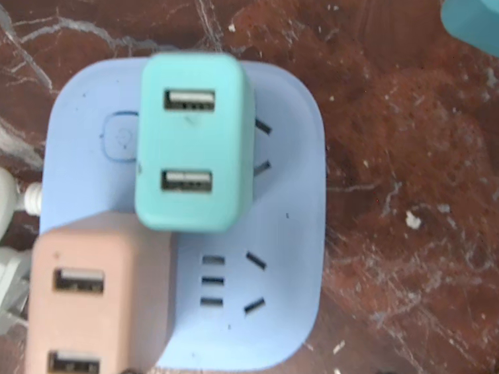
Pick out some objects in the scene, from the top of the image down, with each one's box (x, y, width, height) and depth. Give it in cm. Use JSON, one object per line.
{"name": "mint green USB charger", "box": [135, 53, 120, 179], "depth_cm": 10.7}
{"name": "light blue power strip", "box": [40, 58, 287, 313], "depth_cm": 14.9}

